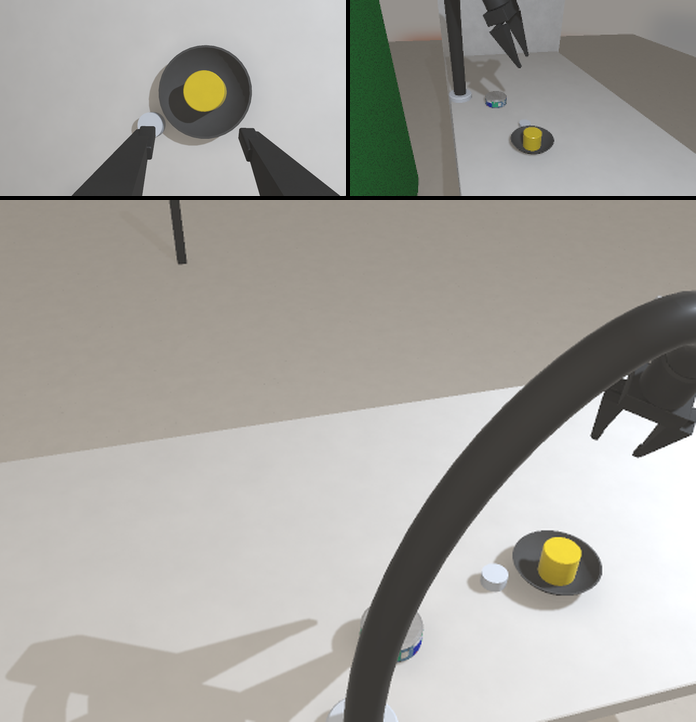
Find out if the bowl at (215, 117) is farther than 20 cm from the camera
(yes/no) yes
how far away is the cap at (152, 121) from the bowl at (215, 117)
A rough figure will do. 9 cm
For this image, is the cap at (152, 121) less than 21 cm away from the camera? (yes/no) no
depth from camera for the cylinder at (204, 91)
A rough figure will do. 38 cm
